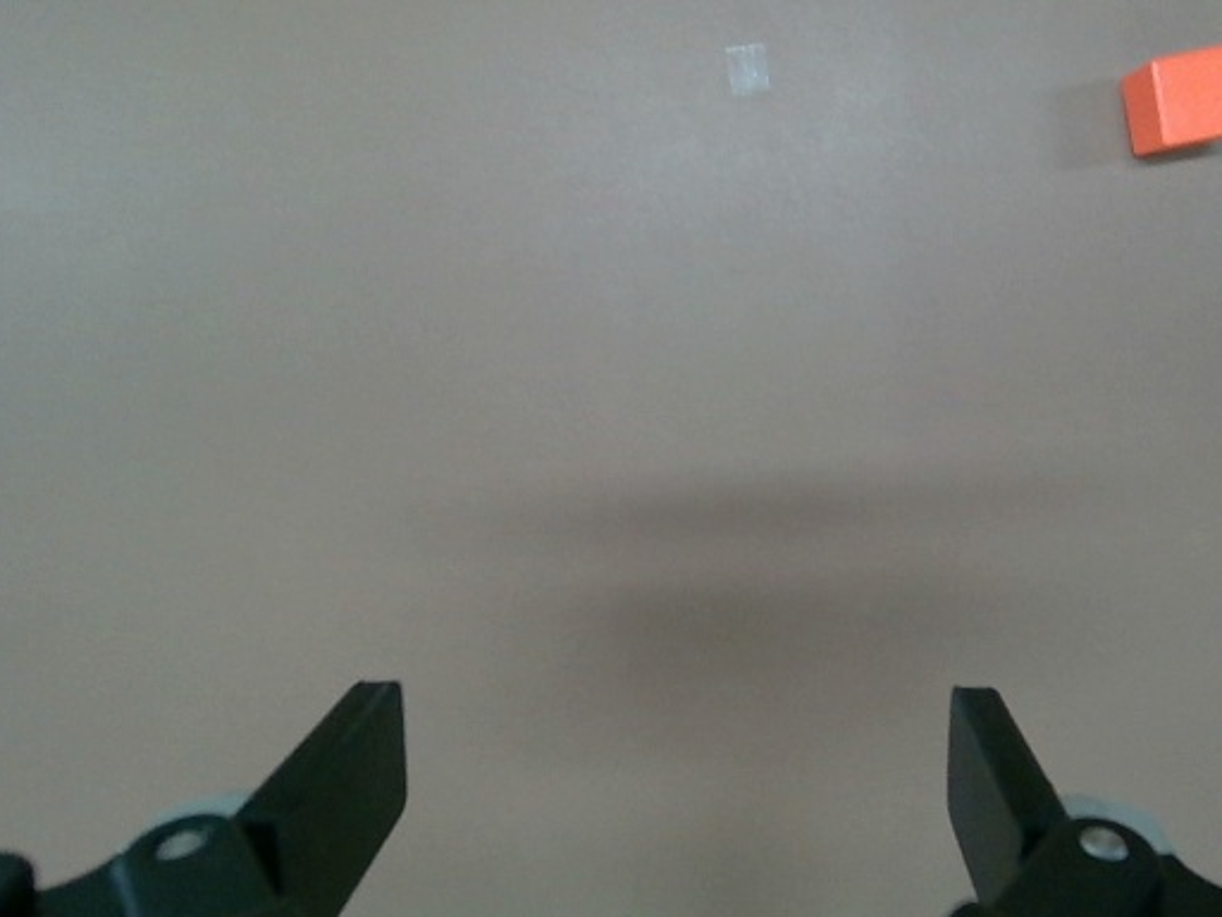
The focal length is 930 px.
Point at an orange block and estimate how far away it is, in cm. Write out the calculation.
Pixel: (1187, 101)
Edges: (1176, 53), (1194, 146)
Span in the image = sqrt((1194 - 1176)^2 + (146 - 53)^2) = 95 px
True span: about 5.3 cm
Depth = focal length * true span / span in the image = 930 * 5.3 / 95 = 51.9 cm
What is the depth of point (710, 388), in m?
0.587
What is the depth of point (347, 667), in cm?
61.5
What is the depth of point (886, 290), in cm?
57.7
